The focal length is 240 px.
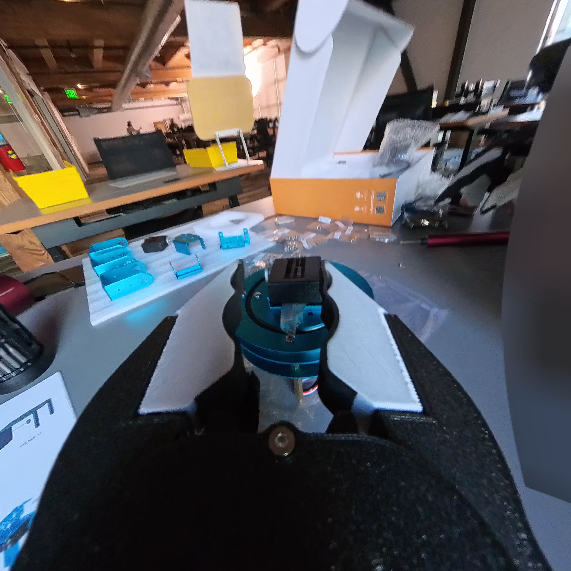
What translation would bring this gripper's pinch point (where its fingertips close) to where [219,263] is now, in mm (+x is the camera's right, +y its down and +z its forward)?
(-114, -23, 266)

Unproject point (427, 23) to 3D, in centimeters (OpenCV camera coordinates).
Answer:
(278.2, -514.6, 470.2)

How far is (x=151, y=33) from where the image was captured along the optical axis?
14.398 feet

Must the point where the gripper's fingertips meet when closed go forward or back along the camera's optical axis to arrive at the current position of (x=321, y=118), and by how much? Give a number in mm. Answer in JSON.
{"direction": "forward", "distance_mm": 444}

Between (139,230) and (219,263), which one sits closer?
(219,263)

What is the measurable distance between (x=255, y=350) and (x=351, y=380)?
4.20 inches

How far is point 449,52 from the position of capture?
4652mm

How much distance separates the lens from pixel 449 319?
0.838ft

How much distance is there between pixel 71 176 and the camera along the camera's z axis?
3.459 feet

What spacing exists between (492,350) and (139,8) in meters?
7.563

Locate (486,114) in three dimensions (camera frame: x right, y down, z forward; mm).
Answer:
(1729, -1468, 2062)

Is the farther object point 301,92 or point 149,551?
point 301,92

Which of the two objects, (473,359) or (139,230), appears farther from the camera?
(139,230)

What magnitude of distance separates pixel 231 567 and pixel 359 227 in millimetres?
491

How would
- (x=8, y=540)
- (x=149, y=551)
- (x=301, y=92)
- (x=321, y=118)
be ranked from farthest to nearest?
(x=321, y=118) > (x=301, y=92) > (x=8, y=540) > (x=149, y=551)

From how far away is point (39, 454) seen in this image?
192mm

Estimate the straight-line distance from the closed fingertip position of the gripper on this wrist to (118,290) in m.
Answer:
0.324

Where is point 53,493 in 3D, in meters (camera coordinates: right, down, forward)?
(-0.045, 0.041, 0.047)

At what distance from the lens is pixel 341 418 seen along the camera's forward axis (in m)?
0.059

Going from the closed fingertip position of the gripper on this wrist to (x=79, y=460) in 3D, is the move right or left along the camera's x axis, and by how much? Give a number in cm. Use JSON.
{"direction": "left", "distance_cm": 4.4}

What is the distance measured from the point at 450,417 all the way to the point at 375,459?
26 mm

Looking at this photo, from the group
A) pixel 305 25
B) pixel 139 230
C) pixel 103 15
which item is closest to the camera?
pixel 305 25

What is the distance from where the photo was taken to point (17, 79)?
4.429 m

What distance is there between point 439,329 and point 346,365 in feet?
0.733

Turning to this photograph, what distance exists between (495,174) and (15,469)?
0.597 m

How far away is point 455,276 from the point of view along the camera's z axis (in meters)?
0.313

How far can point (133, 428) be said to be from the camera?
0.057 metres
